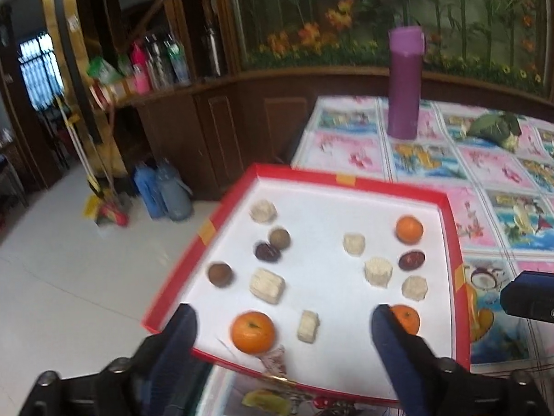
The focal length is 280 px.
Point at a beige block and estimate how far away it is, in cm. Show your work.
Location: (308, 326)
Endpoints: (304, 342), (312, 311)
Span in the image = √((312 − 304)² + (342 − 311)²) = 32 px
Physical span ≈ 2.5 cm
Depth = focal length × physical span ÷ span in the image = 280 × 2.5 ÷ 32 = 21.9 cm
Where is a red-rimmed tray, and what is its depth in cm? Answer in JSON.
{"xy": [452, 243], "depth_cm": 26.6}
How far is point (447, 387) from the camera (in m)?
0.06
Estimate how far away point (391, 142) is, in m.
0.50
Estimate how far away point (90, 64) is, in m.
1.23
